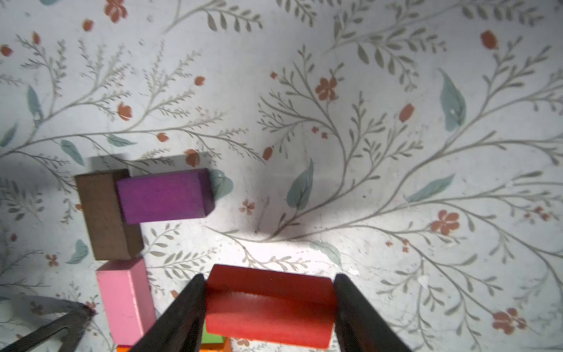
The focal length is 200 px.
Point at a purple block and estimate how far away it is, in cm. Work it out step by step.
Position in the image: (174, 196)
Opposite edges: (120, 202), (211, 192)
Size in the image = sqrt((211 - 120)^2 + (202 - 192)^2) = 92 px
True size: about 6.1 cm
Depth = focal length * true size / size in the image = 200 * 6.1 / 92 = 13.3 cm
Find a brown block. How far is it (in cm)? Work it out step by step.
Position in the image: (116, 240)
Opposite edges: (101, 172), (118, 259)
Size in the image = sqrt((118 - 101)^2 + (259 - 172)^2) = 89 px
True size: about 5.9 cm
Depth = focal length * true size / size in the image = 200 * 5.9 / 89 = 13.3 cm
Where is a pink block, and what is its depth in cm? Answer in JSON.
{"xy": [122, 275], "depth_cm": 14.3}
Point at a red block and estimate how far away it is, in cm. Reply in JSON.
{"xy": [276, 307], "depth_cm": 8.9}
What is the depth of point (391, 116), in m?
0.116
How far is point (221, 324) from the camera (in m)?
0.093
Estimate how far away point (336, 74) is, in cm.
11.7
